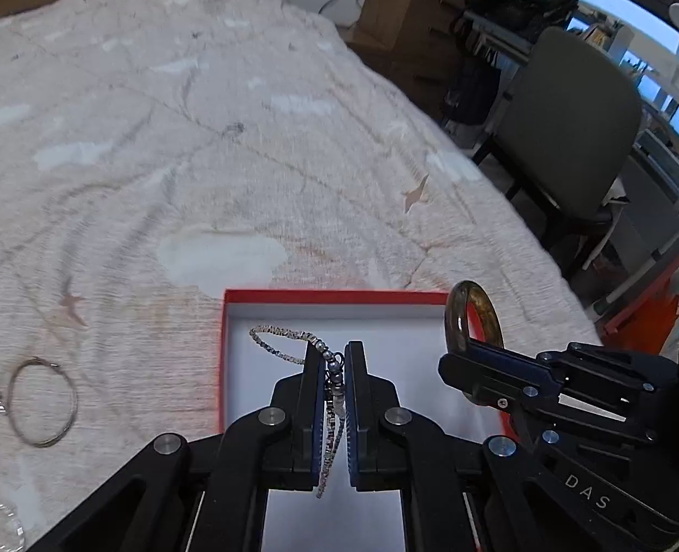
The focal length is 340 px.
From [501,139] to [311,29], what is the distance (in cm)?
65.8

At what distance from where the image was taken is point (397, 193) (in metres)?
0.392

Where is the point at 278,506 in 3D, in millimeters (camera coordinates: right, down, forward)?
(-39, 151, 180)

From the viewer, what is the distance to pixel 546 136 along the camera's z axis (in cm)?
74.9

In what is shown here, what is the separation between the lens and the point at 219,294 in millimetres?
254

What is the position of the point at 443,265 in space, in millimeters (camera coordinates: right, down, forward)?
(105, -11, 329)

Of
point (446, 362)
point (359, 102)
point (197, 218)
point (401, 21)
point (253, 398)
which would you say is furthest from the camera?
point (401, 21)

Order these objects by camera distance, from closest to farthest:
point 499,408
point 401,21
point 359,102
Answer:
point 499,408
point 359,102
point 401,21

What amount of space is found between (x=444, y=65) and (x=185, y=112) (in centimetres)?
147.5

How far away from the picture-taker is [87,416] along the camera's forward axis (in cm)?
16.8

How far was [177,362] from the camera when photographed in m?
0.214

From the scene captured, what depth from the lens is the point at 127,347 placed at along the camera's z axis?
0.675 feet

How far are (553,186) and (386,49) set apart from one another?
100.6 cm

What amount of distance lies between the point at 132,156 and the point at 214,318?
24.2 centimetres

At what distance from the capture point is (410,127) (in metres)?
0.470

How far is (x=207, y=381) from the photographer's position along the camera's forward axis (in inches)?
8.41

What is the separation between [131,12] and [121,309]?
0.997m

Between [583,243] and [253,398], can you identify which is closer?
[253,398]

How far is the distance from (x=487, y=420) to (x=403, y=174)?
1.010ft

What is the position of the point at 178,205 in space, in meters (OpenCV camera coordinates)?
(-0.157, -0.068, 0.296)

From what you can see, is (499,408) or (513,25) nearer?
(499,408)

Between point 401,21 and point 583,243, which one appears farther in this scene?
point 401,21

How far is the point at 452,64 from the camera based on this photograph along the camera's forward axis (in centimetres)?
138.1
